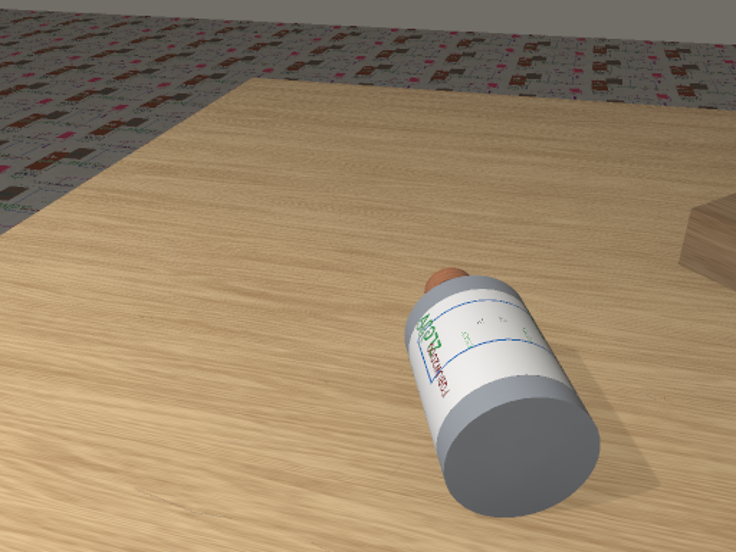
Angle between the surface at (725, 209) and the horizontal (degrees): 0
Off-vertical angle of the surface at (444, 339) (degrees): 48
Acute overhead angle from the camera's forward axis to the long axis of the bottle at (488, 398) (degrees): 7
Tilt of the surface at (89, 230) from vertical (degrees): 90
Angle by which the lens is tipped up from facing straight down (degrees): 60
